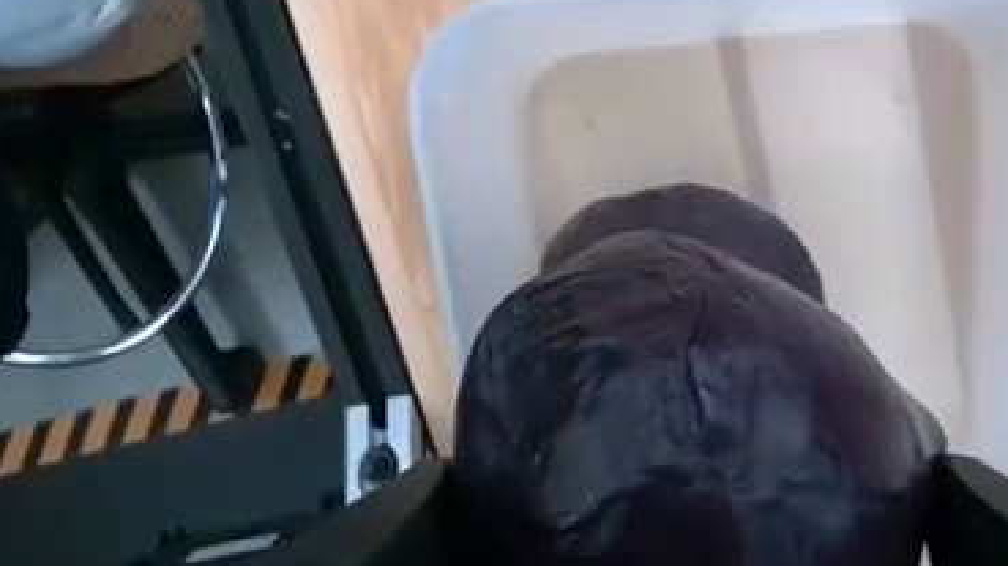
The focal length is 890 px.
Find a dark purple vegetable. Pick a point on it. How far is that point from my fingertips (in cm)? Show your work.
Where the fingertips would meet: at (695, 501), depth ≈ 10.9 cm
Dark purple vegetable: at (681, 509), depth ≈ 8.7 cm
Ahead = object depth - fingertip depth = 8.7 - 10.9 = -2.2 cm
Right of the fingertips ≈ -0.3 cm
Down from the fingertips ≈ -0.3 cm
Distance = sqrt(ahead^2 + right^2 + down^2) = sqrt((-2.2)^2 + (-0.3)^2 + (-0.3)^2) = 2.2 cm
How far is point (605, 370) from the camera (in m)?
0.089
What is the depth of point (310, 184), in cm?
22.8
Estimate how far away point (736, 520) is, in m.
0.087
